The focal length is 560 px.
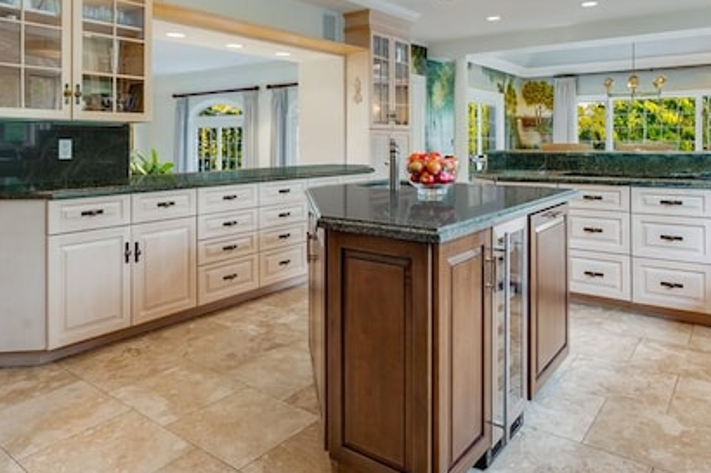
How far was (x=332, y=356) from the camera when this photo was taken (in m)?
1.91

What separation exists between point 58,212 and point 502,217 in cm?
228

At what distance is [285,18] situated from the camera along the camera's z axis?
4721mm

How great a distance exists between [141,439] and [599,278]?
3.19 m

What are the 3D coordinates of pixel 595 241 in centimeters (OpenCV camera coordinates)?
(171, 3, 405)

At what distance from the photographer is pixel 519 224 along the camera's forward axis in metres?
2.20

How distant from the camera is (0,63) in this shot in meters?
2.89

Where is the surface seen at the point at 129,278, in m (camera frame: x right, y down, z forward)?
(-1.33, 0.24, 3.30)

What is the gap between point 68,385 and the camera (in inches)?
109

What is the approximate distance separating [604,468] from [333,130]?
4.24 m

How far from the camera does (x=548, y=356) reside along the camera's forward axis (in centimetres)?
267

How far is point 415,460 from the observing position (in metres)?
1.76

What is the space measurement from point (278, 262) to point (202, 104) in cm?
595

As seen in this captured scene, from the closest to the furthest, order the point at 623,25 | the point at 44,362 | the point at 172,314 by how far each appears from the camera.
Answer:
the point at 44,362 < the point at 172,314 < the point at 623,25

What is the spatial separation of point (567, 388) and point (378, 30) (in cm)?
385

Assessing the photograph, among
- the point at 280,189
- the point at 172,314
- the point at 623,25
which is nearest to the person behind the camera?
the point at 172,314

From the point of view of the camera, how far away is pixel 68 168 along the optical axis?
11.2 ft

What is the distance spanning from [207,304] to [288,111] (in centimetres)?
502

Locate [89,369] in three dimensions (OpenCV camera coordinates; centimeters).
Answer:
(-139, 69, 296)

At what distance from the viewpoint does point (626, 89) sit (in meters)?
9.91

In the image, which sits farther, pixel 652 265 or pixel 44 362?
pixel 652 265

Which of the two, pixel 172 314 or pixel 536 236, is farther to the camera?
pixel 172 314

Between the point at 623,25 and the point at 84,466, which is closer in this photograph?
the point at 84,466
